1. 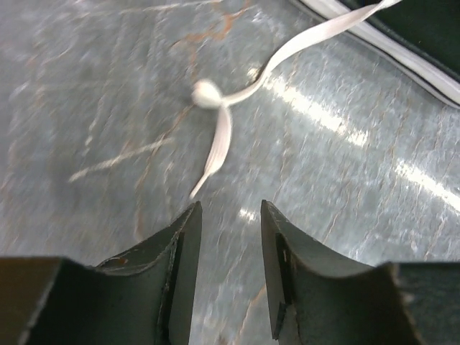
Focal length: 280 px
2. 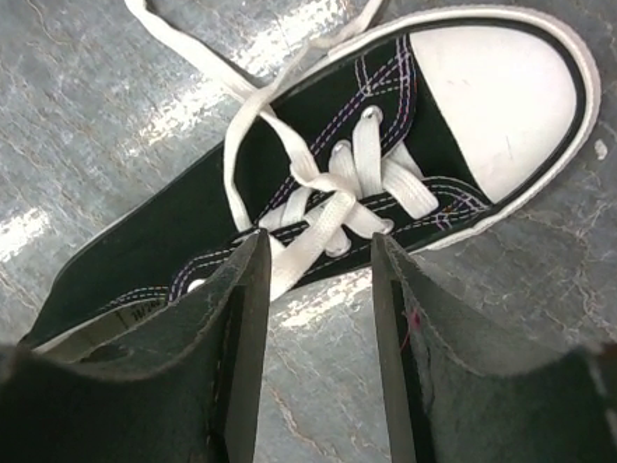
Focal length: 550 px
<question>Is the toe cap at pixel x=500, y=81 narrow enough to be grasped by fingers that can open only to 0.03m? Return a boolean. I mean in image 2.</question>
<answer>False</answer>
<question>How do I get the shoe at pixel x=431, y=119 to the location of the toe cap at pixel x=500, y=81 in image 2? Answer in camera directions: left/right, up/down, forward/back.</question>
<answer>Right by 0.023m, up by 0.013m, back by 0.004m.</answer>
